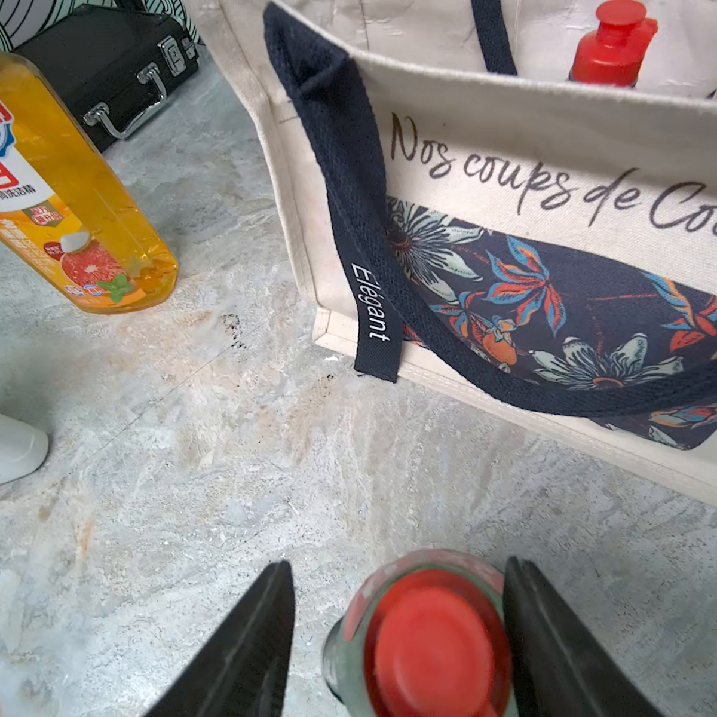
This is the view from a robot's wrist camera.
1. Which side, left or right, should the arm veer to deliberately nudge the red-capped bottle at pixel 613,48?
Right.
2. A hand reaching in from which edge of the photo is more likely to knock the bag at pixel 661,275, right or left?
Right.
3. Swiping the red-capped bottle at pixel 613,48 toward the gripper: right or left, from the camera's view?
Left.
